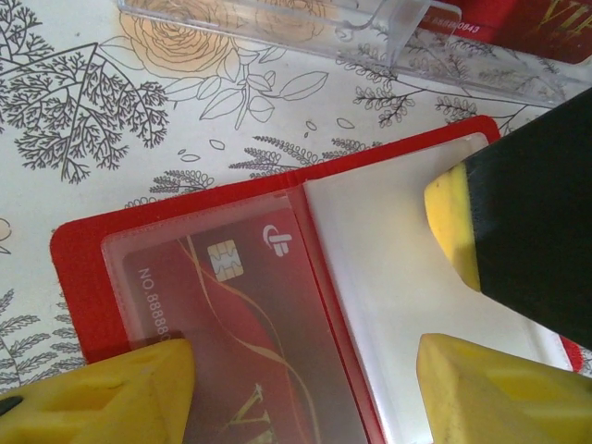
how far away is the surface at (474, 283) from the camera in this shot
A rough figure will do. Reply in plain English.
Answer: Its depth is about 10 cm.
how far is it the surface at (548, 125) to the surface at (276, 121)
A rough figure will do. Reply in plain English.
Answer: I get 8 cm.
How far from the camera would you say the surface at (472, 187) is? A rough figure will do. Reply in plain English.
Answer: The camera is 9 cm from the surface at (472, 187).
the depth at the surface at (548, 125)? A rough figure will do. Reply in plain English.
Answer: 7 cm.
